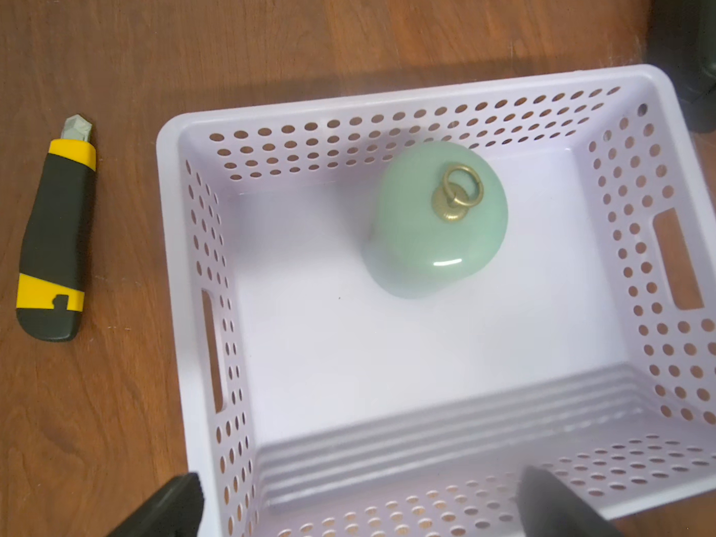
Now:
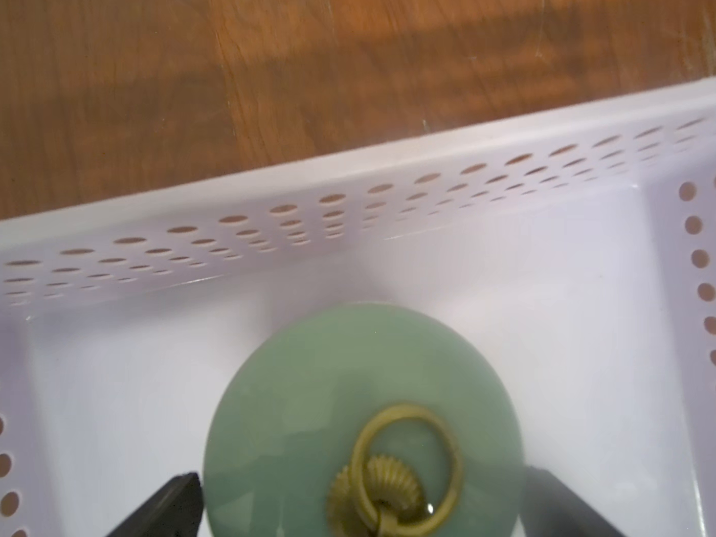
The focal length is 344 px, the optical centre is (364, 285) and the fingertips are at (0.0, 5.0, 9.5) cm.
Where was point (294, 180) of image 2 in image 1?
[388, 99]
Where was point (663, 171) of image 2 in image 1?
[580, 138]
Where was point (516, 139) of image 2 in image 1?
[497, 89]
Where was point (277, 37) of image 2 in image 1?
[368, 62]
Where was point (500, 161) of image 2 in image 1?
[492, 103]
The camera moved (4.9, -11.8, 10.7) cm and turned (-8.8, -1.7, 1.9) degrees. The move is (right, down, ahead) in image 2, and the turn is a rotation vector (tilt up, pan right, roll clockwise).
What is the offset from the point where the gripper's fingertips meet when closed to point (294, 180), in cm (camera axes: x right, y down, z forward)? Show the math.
Same point in image 1: (388, 99)
Lens distortion: small, but non-square pixels can throw off triangulation
Depth ≈ 9.2 cm
Right of the camera ≈ -1.9 cm
Down from the camera ≈ -2.6 cm
Offset = (right, down, depth) − fingertips = (-1.9, -2.6, 9.2) − (0.0, 5.0, 9.5) = (-1.9, -7.6, -0.3) cm
Between the fingers? no
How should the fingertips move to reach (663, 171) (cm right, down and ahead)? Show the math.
Same point in image 1: (580, 138)
Lens distortion: small, but non-square pixels can throw off triangulation
Depth ≈ 16.4 cm
Right of the camera ≈ 14.3 cm
Down from the camera ≈ -5.1 cm
Offset = (right, down, depth) − fingertips = (14.3, -5.1, 16.4) − (0.0, 5.0, 9.5) = (14.3, -10.1, 6.9) cm
Between the fingers? no
